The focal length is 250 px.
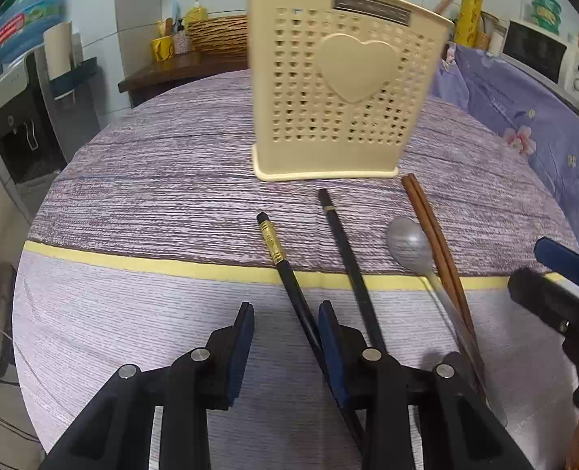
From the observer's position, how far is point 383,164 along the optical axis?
0.660 feet

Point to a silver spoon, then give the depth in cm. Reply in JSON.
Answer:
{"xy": [407, 241], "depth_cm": 15.0}

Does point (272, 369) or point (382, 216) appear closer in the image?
point (272, 369)

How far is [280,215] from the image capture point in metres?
0.172

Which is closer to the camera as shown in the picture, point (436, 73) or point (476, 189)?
point (476, 189)

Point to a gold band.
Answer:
(272, 243)

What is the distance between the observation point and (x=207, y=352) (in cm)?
7.6

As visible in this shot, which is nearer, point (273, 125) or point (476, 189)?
point (273, 125)

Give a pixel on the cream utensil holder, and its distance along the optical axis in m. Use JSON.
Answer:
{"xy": [343, 83], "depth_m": 0.138}

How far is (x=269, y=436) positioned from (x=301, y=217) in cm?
13.7

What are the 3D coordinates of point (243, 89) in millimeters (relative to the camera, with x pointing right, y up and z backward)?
(-72, 234, -346)

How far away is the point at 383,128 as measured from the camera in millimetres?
172

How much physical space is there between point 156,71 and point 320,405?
844mm

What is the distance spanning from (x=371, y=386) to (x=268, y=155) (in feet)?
0.536

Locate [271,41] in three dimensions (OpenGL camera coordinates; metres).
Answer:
(-0.010, 0.112, -0.111)

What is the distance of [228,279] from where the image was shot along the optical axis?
139mm

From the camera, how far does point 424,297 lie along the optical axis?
5.36 inches

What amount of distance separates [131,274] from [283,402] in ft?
0.390

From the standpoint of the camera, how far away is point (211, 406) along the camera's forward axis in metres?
0.060

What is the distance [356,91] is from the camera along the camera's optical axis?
0.469ft
